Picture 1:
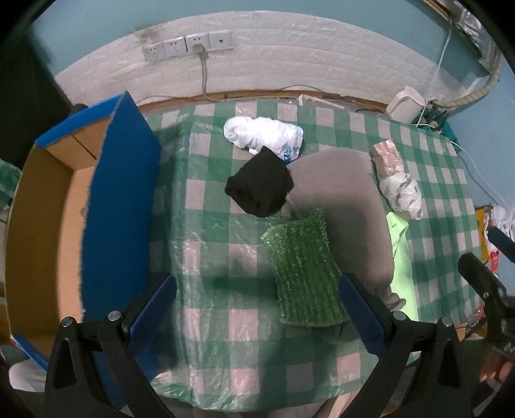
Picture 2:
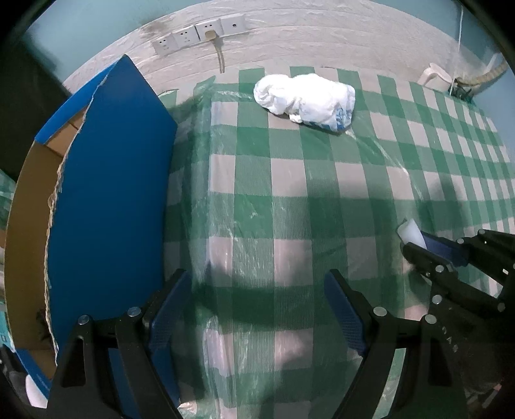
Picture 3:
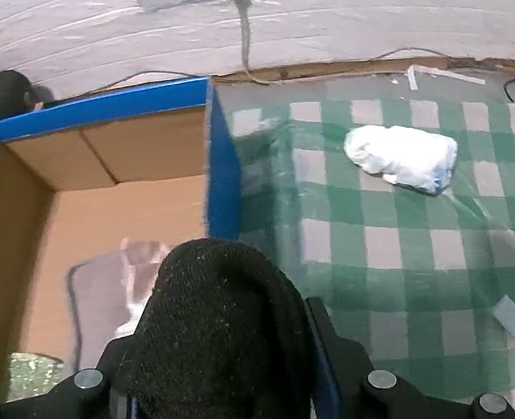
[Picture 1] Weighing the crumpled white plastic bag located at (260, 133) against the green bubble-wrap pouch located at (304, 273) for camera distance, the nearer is the green bubble-wrap pouch.
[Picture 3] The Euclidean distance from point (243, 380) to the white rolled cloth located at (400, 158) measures 252 mm.
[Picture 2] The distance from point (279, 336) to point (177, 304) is 82 mm.
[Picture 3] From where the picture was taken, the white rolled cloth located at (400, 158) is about 290 mm away.
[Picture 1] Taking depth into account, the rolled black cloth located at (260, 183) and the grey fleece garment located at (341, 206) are 82 mm apart.
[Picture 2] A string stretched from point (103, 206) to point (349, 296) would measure 144 mm.
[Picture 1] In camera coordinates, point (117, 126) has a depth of 137 mm.
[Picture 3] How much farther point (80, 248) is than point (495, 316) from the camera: 78 mm.
